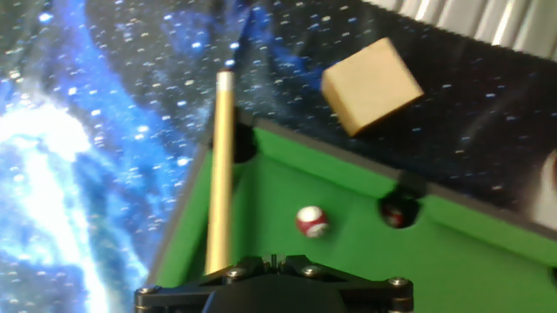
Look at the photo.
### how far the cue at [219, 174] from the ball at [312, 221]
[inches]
Approx. 3.1 inches.

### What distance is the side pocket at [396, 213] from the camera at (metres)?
Approx. 0.344 metres.

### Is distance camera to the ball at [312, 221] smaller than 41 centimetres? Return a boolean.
True

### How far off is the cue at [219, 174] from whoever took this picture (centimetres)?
Approx. 30.1 centimetres.

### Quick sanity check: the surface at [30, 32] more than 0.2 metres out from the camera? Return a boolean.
True

